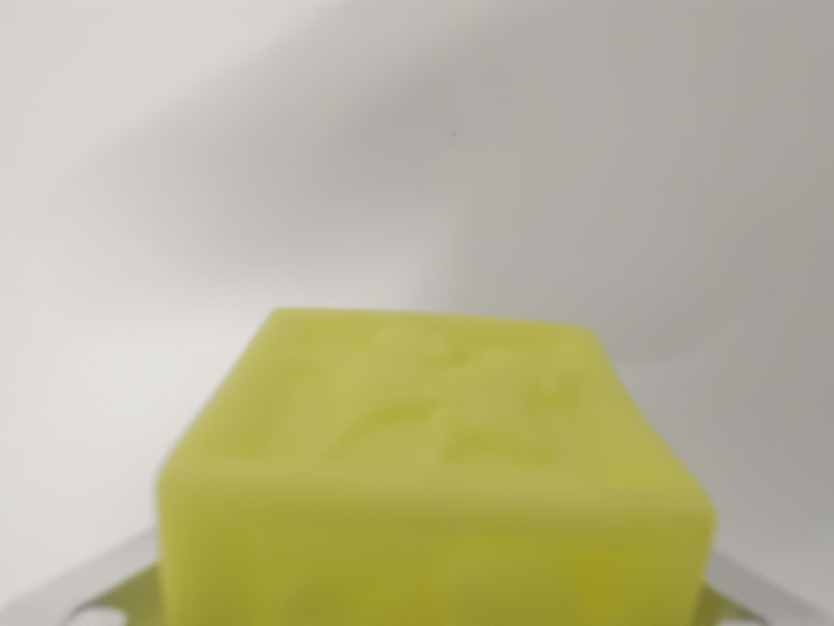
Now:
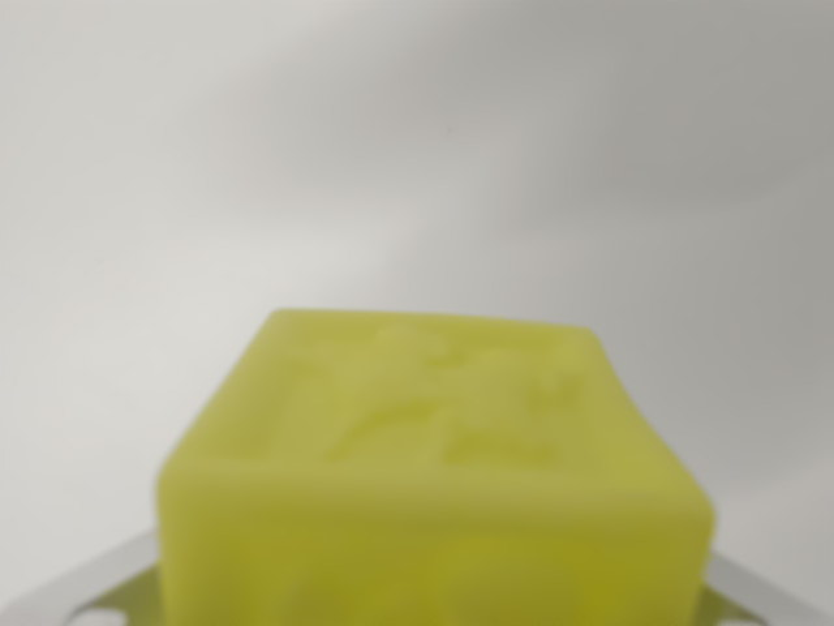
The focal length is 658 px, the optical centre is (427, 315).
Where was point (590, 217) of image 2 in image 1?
[653, 257]
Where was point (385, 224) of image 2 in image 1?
[364, 269]
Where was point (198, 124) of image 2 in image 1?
[96, 129]
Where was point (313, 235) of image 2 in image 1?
[264, 283]
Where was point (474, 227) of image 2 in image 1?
[490, 272]
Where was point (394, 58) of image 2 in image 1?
[375, 32]
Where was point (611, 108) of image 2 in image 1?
[687, 106]
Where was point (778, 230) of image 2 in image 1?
out of view
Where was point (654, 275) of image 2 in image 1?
[739, 337]
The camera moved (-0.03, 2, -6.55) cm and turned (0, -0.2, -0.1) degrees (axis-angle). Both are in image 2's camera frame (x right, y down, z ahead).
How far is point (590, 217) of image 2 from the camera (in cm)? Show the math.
In image 1: (653, 257)
Lens distortion: small
With the camera's turn undone = (653, 257) rotated by (0, 0.2, 0.1) degrees = (656, 257)
Shift in x = 656 - 590 = 66 px
Pixels from centre = 656 - 427 = 229 px
Depth = (focal length * move right - pixels from centre * move ahead) / shift = (658 * (-0.03) - 229 * (-6.55)) / 66 = (-19.74 - (-1499.95)) / 66 = 1480.21 / 66 = 22.4 cm
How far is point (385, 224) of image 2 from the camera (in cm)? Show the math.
In image 1: (364, 269)
Lens distortion: small
With the camera's turn undone = (364, 269) rotated by (0, 0.2, 0.1) degrees = (366, 269)
Shift in y = 269 - 224 = 45 px
Pixels from centre = 269 - 315 = -46 px
Depth = (focal length * move down - pixels from centre * move ahead) / shift = (658 * 2 - (-46) * (-6.55)) / 45 = (1316 - 301.3) / 45 = 1014.7 / 45 = 22.5 cm
